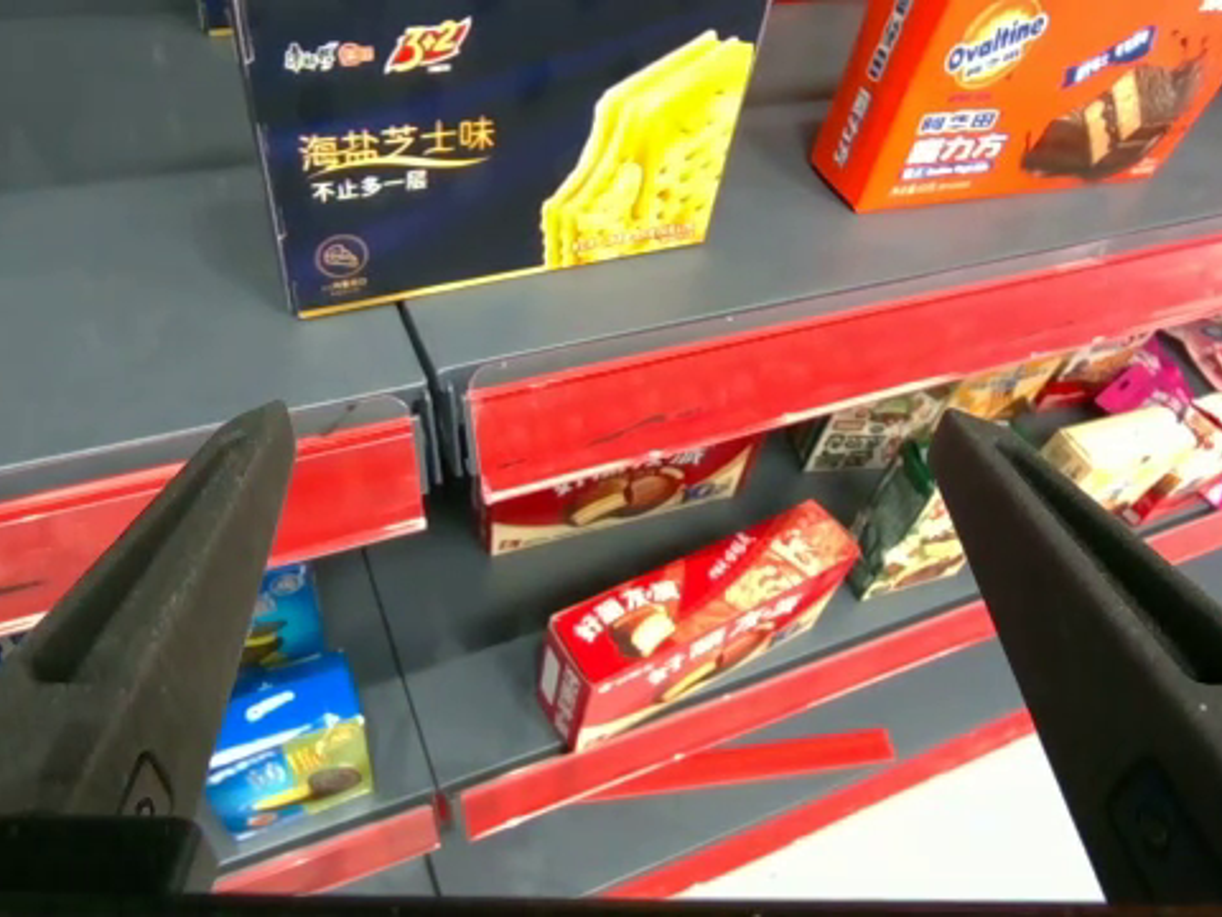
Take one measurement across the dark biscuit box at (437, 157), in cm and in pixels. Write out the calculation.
True span ≈ 15.0 cm
Opposite edges: (263, 157), (724, 157)
Span in the image = 724 - 263 = 461 px
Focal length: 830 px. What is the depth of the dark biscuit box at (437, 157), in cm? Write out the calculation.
Distance = focal length × true span / span in the image = 830 × 15.0 / 461 = 27.0 cm
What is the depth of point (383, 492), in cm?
26.3
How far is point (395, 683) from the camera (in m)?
0.628
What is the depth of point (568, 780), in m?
0.619
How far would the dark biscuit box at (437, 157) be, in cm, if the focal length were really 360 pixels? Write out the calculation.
Distance = focal length × true span / span in the image = 360 × 15.0 / 461 = 11.7 cm
